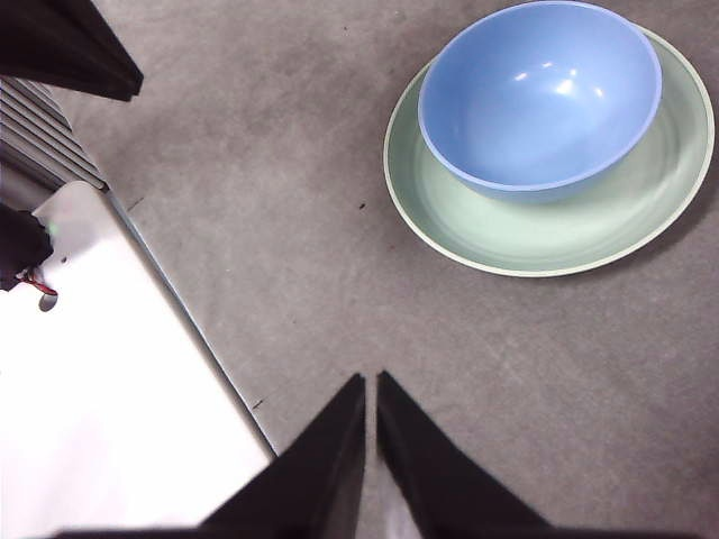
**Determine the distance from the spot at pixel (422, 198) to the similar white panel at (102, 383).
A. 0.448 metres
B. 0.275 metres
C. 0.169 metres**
B. 0.275 metres

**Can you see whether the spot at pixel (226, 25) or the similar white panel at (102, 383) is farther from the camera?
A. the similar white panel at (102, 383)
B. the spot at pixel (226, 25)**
B. the spot at pixel (226, 25)

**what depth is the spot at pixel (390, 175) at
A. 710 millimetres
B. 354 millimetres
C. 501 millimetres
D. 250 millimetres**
B. 354 millimetres

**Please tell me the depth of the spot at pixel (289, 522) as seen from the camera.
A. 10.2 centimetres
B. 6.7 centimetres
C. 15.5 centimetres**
B. 6.7 centimetres

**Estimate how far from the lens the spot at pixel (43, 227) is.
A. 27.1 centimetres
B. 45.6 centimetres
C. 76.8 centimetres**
B. 45.6 centimetres

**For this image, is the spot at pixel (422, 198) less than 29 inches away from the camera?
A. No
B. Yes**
B. Yes

